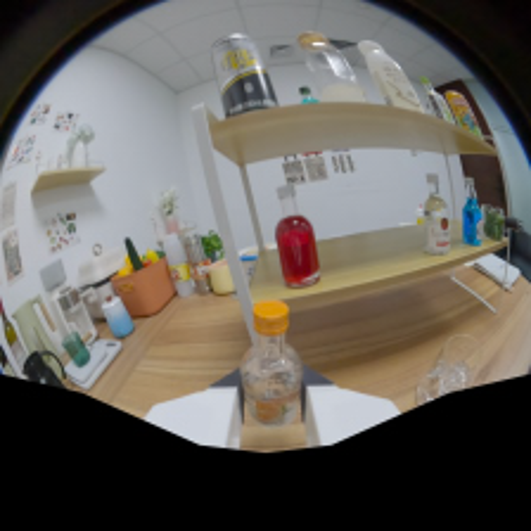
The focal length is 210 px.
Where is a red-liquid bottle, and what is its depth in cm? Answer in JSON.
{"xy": [297, 252], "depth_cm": 18.9}
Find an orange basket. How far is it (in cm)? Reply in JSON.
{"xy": [145, 288], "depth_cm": 54.9}
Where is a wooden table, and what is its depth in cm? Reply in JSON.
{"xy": [190, 344], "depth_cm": 40.8}
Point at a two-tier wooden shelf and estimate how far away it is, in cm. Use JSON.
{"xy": [356, 271], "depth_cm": 20.7}
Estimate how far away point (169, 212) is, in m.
1.266
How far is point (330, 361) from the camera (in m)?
0.289
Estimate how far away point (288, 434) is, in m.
0.184
